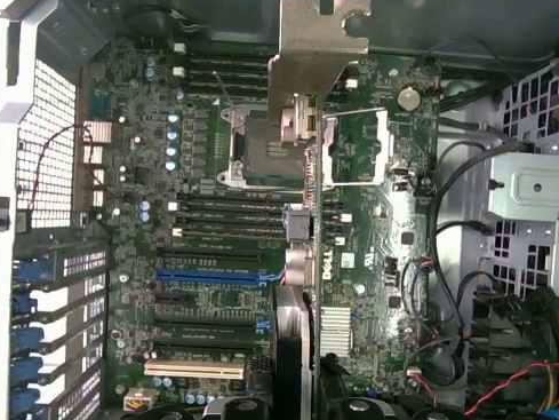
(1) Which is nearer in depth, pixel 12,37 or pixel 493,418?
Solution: Pixel 12,37
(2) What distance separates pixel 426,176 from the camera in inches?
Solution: 16.0in
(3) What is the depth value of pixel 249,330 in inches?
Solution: 15.6in
